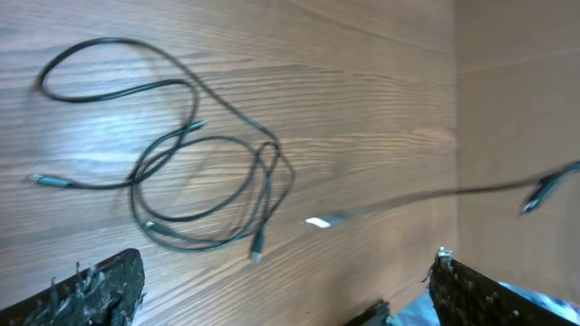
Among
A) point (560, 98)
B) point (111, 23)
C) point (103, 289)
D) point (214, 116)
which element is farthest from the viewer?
point (560, 98)

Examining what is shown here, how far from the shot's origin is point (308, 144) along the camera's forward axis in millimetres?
502

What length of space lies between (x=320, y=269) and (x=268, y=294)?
0.112 meters

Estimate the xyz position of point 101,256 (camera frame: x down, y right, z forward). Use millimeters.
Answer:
(101, -206, 316)

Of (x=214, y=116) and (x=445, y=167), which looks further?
(x=445, y=167)

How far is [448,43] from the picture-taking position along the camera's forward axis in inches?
32.48

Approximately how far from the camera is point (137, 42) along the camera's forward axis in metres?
0.333

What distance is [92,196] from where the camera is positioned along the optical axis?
1.018 ft

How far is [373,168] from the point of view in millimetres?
620

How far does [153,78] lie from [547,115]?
34.22 inches

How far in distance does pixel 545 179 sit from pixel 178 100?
862 millimetres

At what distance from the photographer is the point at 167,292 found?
0.361 m

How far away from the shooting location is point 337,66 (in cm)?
54.3

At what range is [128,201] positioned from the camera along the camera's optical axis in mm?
332

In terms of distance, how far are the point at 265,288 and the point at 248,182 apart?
0.553ft

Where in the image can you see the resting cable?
(271, 148)

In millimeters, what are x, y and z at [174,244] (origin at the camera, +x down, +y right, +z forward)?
(100, -145, 365)

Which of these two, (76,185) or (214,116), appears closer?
(76,185)
